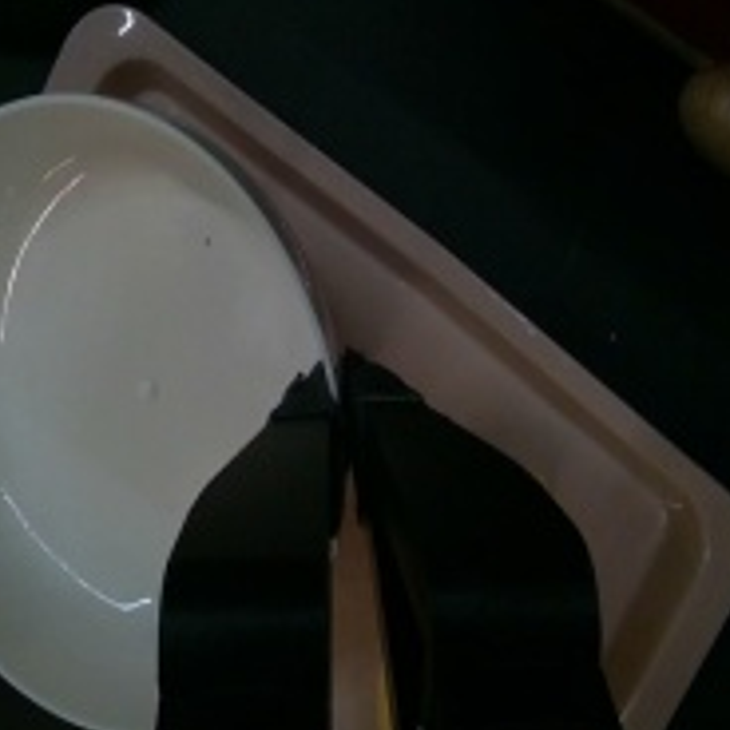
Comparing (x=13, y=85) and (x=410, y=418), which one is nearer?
(x=410, y=418)

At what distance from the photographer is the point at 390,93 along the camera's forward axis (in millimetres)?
154

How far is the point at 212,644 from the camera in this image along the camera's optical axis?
71 mm

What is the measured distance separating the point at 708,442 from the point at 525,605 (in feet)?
0.354

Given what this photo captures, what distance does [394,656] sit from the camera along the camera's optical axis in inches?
4.33

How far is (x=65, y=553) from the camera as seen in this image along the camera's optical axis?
0.156 meters

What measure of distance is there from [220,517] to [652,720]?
12.9cm

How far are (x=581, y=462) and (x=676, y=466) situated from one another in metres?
0.021

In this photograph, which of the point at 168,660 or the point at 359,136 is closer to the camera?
the point at 168,660

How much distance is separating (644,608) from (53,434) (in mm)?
152

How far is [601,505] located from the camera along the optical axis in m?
0.164

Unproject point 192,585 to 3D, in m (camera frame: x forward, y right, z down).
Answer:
(0.073, -0.020, 0.019)

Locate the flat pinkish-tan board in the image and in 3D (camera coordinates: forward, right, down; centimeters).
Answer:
[557,406], at (16.0, 4.7, 0.8)

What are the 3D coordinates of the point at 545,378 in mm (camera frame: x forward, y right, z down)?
(156, 43, 2)

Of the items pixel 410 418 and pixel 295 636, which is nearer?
pixel 295 636

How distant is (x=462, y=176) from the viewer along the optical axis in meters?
0.155

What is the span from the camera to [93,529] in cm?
15.5

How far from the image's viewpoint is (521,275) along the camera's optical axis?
0.158 metres

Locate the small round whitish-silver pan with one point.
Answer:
[101,382]
